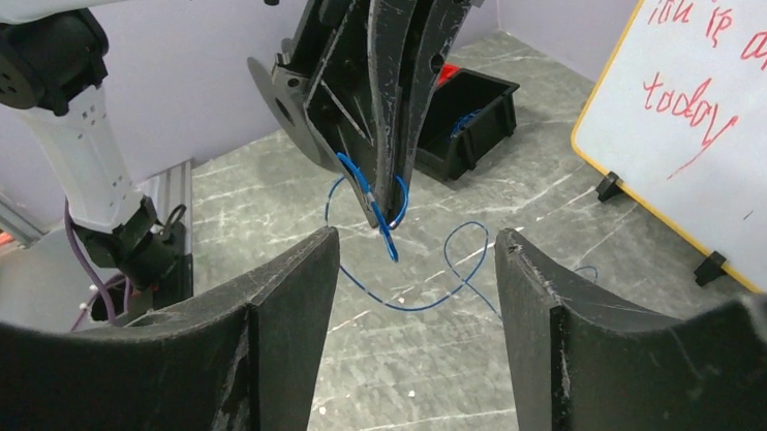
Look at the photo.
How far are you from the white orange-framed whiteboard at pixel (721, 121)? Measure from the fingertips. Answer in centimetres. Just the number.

43.3

